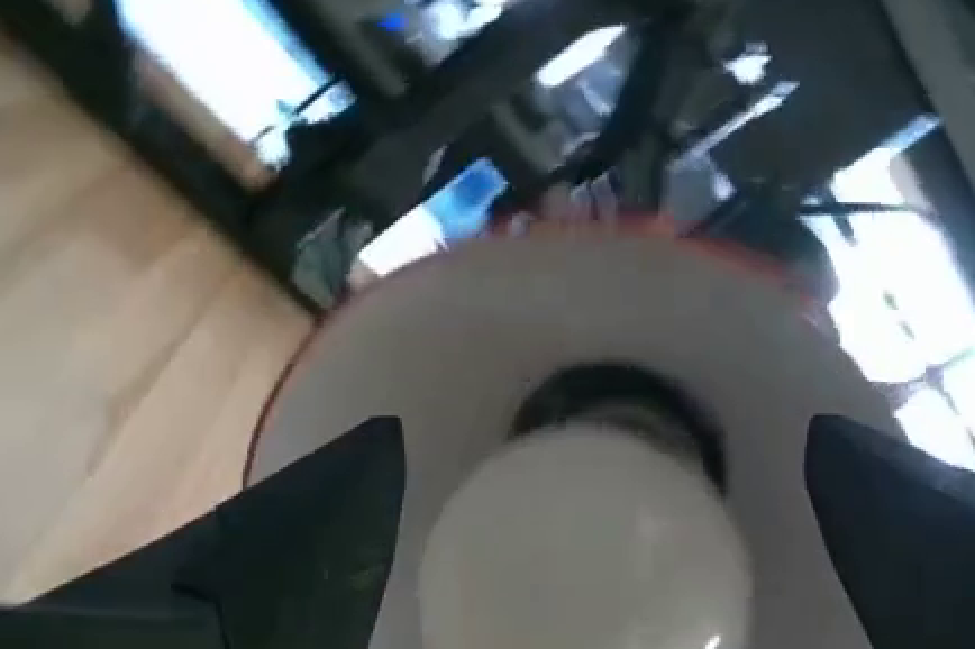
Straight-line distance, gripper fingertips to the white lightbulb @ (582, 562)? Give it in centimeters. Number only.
2.5

